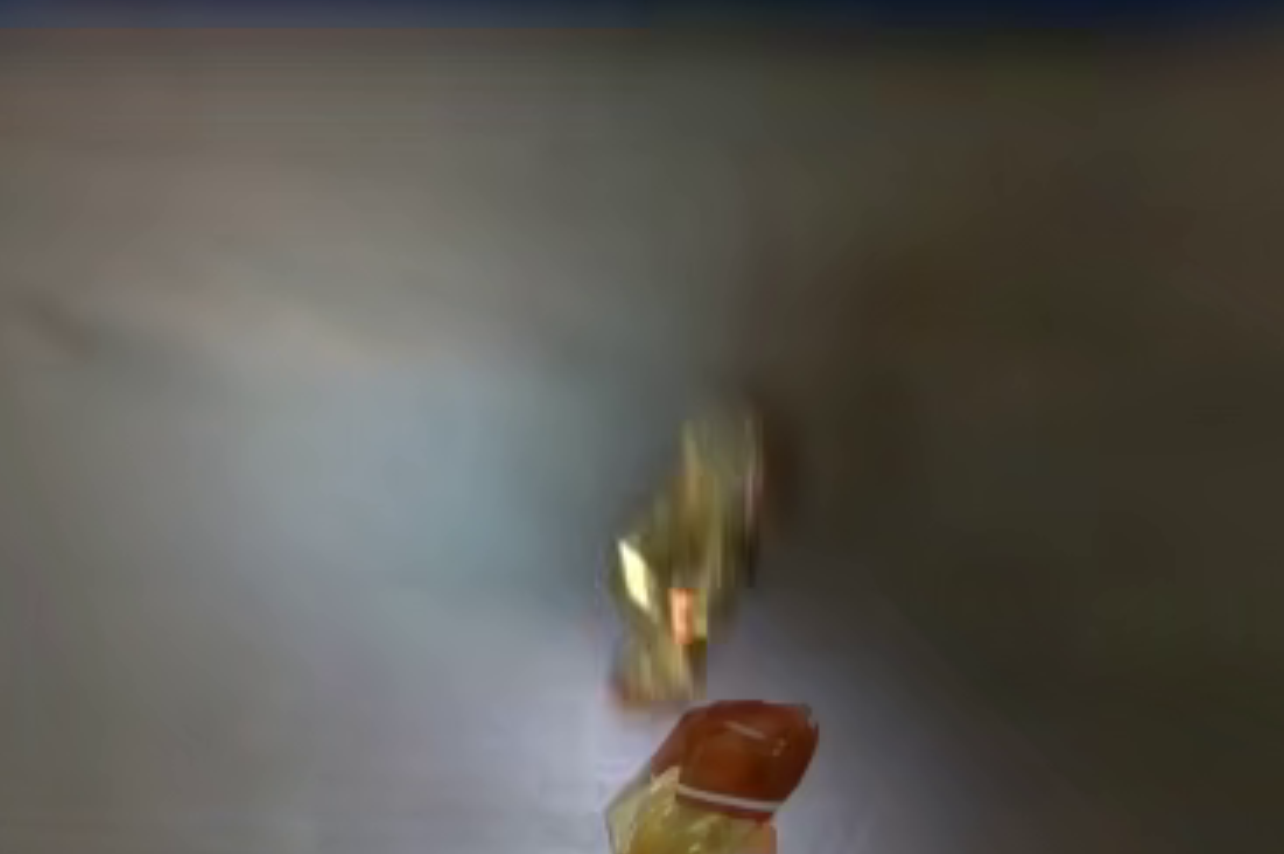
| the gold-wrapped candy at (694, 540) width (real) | 0.024 m |
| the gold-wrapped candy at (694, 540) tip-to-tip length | 0.053 m |
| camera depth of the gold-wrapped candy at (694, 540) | 0.204 m |
